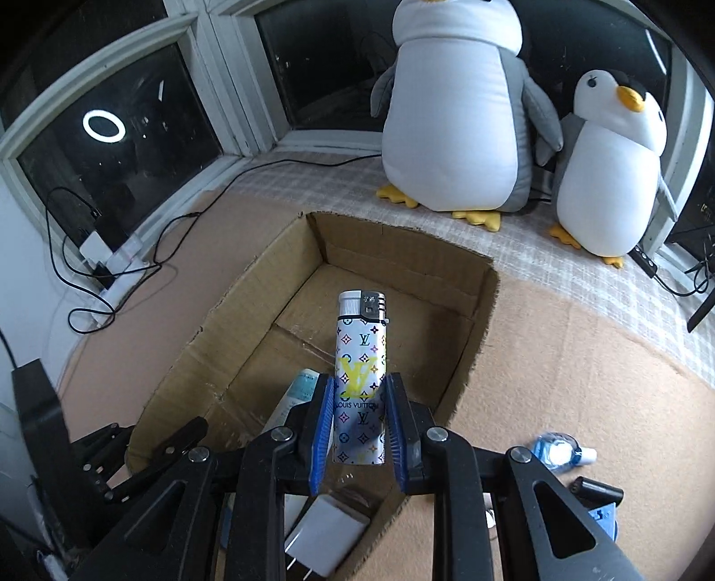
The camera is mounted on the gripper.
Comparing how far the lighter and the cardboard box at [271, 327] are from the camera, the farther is the cardboard box.
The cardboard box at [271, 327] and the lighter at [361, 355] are 6 in apart.
